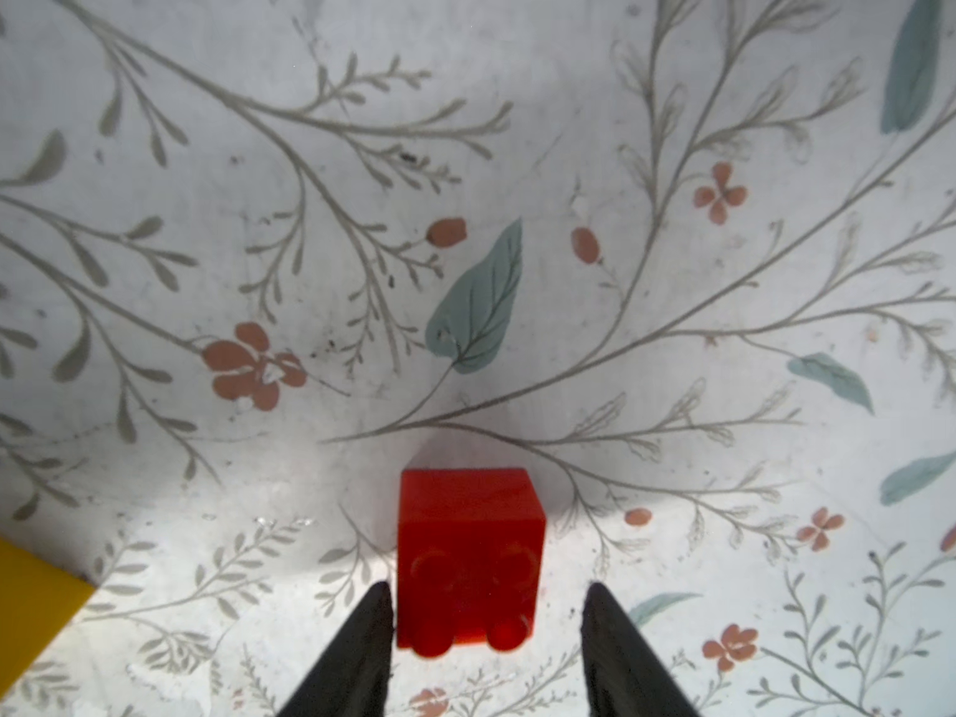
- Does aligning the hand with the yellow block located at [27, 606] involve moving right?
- no
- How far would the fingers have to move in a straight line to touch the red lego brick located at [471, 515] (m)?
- It's 0.023 metres.
